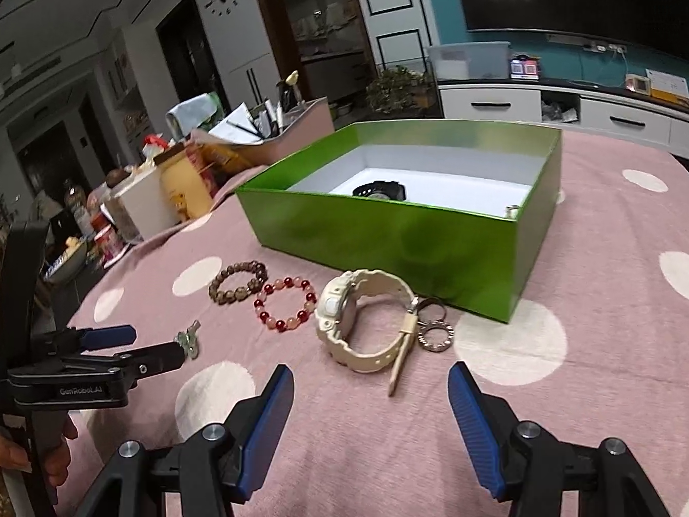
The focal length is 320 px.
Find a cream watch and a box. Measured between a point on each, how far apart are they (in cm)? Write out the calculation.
Cream watch: at (336, 310), depth ~ 17.8 cm
Box: at (475, 260), depth ~ 16.9 cm
Gap across the image ~ 8.3 cm
Depth gap = 17.8 - 16.9 = 0.9 cm
Straight-line distance = sqrt(gap across the image**2 + depth gap**2) = sqrt(8.3**2 + 0.9**2) = 8.3 cm
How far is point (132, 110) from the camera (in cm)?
258.4
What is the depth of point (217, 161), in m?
0.529
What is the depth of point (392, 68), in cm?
170.8
